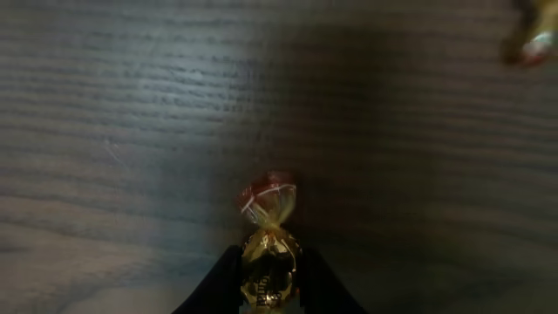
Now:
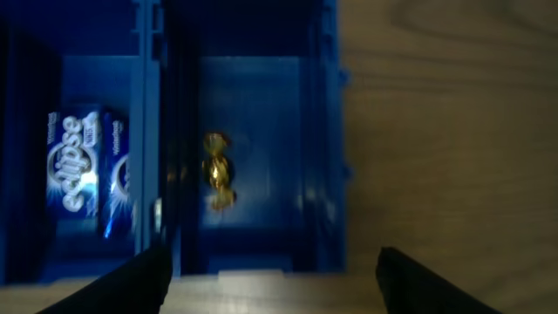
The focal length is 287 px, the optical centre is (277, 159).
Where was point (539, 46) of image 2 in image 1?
out of view
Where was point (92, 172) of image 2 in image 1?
out of view
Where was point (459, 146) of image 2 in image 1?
out of view
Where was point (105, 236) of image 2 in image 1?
out of view
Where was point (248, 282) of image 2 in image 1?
out of view
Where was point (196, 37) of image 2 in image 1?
out of view
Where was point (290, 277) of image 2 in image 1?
out of view
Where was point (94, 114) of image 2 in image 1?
out of view
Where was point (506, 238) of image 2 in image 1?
out of view
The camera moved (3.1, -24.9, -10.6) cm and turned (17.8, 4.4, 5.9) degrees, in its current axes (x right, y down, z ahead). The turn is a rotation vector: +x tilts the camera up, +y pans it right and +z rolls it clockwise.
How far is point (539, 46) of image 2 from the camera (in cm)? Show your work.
In image 1: out of view, so can't triangulate
Estimated depth ≈ 25.3 cm
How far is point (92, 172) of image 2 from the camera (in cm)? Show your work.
In image 1: out of view, so can't triangulate
Estimated depth ≈ 18.6 cm
